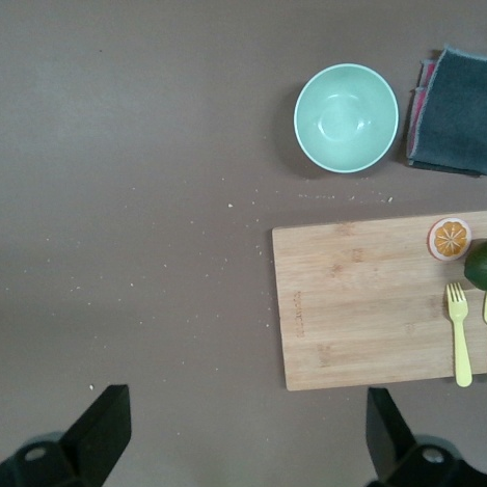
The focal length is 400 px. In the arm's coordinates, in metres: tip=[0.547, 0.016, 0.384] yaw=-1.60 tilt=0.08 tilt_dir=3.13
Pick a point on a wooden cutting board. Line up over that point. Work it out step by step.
Wooden cutting board: at (362, 298)
Spot straight below the gripper: (267, 238)
Error right in the picture ≈ 0.129 m
Error up in the picture ≈ -0.083 m
Picture right, in the arm's axes = (cos(yaw), sin(yaw)) = (cos(-1.60), sin(-1.60)) = (-0.029, -1.000)
Picture up, in the arm's axes = (-sin(yaw), cos(yaw)) = (1.000, -0.029)
Move = error right × picture right + error up × picture up = 0.129 × (-0.029, -1.000) + (-0.083) × (1.000, -0.029) = (-0.087, -0.127) m
Goal = tip + move = (0.547, 0.016) + (-0.087, -0.127) = (0.460, -0.111) m
Distance to move = √((-0.087)² + (-0.127)²) = 0.154 m
Lined up before the move (within 0.02 m)? 0.154 ≥ 0.02, so no
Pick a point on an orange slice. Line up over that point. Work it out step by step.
Orange slice: at (450, 236)
Spot straight below the gripper: (267, 238)
Error right in the picture ≈ 0.242 m
Error up in the picture ≈ 0.003 m
Picture right, in the arm's axes = (cos(yaw), sin(yaw)) = (cos(-1.60), sin(-1.60)) = (-0.029, -1.000)
Picture up, in the arm's axes = (-sin(yaw), cos(yaw)) = (1.000, -0.029)
Move = error right × picture right + error up × picture up = 0.242 × (-0.029, -1.000) + 0.003 × (1.000, -0.029) = (-0.004, -0.242) m
Goal = tip + move = (0.547, 0.016) + (-0.004, -0.242) = (0.543, -0.226) m
Distance to move = √((-0.004)² + (-0.242)²) = 0.242 m
Lined up before the move (within 0.02 m)? 0.242 ≥ 0.02, so no
